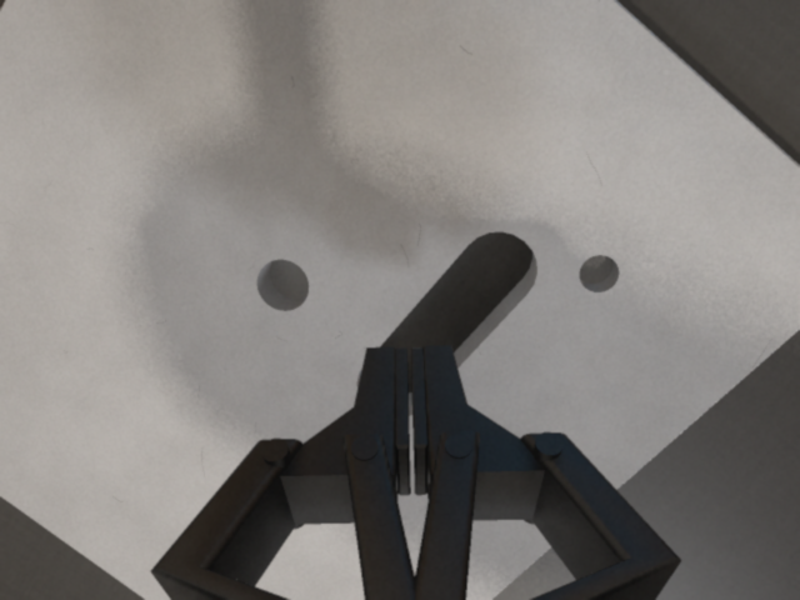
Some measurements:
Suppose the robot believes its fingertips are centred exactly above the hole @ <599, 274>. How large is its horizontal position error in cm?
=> 4.4 centimeters.
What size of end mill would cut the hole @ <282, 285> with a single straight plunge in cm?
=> 1.3 centimeters.
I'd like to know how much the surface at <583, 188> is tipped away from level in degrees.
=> 0°.
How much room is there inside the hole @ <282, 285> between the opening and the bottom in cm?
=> 1.0 centimeters.
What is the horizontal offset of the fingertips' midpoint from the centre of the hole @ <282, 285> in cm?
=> 3.6 centimeters.
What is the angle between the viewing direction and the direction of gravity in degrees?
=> 19°.
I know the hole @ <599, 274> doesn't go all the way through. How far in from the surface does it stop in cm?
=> 0.8 centimeters.
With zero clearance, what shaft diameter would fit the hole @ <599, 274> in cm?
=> 0.9 centimeters.
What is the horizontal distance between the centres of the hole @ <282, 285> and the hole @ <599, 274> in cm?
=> 7.6 centimeters.
